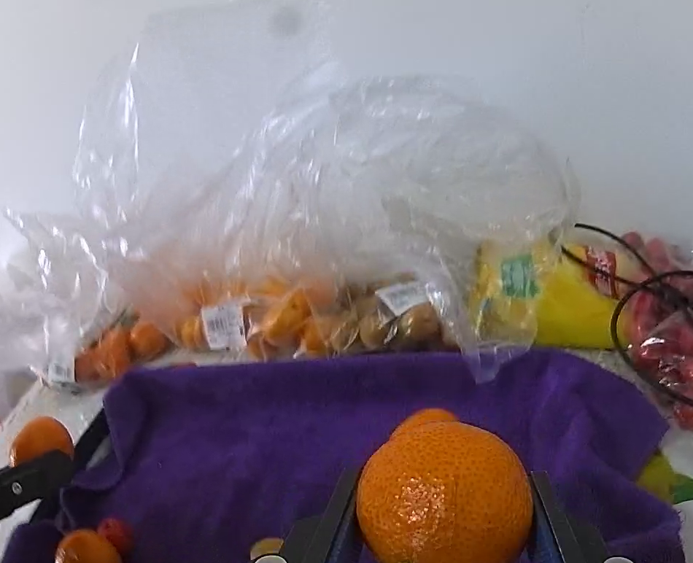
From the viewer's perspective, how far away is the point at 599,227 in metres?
0.376

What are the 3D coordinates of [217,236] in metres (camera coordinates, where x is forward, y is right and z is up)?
(0.316, -0.094, 0.034)

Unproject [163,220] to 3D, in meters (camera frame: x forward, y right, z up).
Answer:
(0.285, -0.124, 0.045)

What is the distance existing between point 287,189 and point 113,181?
11.4 centimetres

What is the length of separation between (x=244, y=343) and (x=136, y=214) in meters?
0.146

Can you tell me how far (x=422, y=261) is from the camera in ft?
0.814

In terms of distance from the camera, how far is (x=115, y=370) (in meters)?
0.395

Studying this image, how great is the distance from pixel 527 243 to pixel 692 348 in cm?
12.7

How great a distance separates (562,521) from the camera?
7.5 centimetres

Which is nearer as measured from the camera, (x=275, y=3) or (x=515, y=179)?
(x=515, y=179)

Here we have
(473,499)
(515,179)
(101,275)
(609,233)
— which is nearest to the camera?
(473,499)

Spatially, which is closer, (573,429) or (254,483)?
(573,429)

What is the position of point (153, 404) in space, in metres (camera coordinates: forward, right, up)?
(0.321, -0.155, -0.087)

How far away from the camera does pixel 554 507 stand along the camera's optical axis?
8.0 centimetres

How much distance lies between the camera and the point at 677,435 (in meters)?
0.195

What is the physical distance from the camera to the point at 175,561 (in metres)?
0.201

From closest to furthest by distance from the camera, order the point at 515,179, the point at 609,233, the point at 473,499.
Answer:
the point at 473,499 < the point at 515,179 < the point at 609,233

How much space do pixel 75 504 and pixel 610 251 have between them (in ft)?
1.460

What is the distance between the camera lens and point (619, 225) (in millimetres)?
369

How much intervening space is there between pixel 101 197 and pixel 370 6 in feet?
0.883

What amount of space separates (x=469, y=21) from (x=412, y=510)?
1.255 ft

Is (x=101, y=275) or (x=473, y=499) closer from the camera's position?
(x=473, y=499)

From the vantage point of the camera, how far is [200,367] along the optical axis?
1.027 ft
